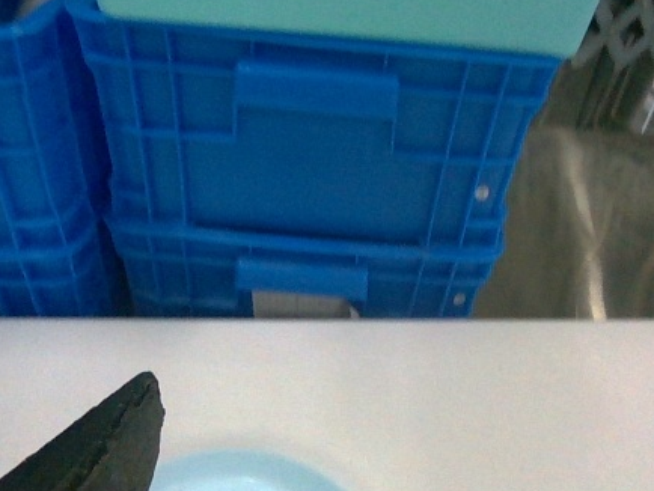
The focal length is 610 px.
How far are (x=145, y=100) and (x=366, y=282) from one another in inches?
8.29

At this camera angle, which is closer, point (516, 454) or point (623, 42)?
point (516, 454)

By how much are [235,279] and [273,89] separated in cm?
16.5

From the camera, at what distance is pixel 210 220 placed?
46.6 centimetres

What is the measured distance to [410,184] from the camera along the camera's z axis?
447 millimetres

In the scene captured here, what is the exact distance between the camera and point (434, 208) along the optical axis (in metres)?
0.454

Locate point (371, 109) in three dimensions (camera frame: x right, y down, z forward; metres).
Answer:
(0.029, -0.088, 0.394)

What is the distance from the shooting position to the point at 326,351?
0.452 meters

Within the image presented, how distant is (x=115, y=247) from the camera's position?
50.6 centimetres

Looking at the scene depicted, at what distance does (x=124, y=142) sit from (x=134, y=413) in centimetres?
37.1

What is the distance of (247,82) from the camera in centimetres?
38.5

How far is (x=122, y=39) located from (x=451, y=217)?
0.259 metres

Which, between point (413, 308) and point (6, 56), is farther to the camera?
point (413, 308)

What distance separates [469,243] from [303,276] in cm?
13.5

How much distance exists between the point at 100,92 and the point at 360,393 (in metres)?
0.268

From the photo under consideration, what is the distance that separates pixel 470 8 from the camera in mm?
363

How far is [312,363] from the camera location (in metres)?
0.441

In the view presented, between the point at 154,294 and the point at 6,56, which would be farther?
the point at 154,294

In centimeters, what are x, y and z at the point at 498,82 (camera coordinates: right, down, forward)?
(11.2, -10.7, 39.5)

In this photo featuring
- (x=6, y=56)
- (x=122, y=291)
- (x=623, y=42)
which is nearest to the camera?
(x=6, y=56)

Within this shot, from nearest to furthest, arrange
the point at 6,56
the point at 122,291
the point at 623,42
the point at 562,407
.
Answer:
the point at 6,56, the point at 562,407, the point at 122,291, the point at 623,42

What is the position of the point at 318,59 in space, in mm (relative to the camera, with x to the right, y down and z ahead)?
(-5, -118, 386)

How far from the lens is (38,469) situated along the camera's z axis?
75mm
